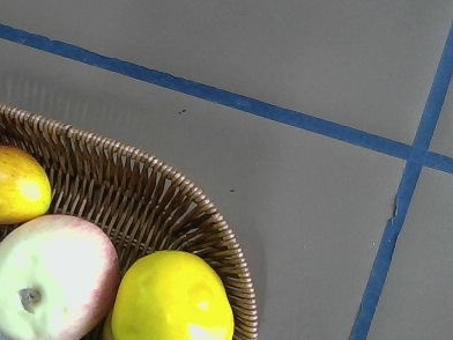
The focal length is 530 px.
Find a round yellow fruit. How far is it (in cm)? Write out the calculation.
Location: (171, 316)
Edges: (114, 337), (228, 299)
Apparent size = √((228 - 114)² + (337 - 299)²) = 120 px
True size ≈ 7.0 cm
Distance = focal length · true size / apparent size = 530 · 7.0 / 120 = 30.9 cm
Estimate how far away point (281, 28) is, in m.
0.362
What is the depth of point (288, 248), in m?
0.362
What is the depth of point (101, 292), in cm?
31.7
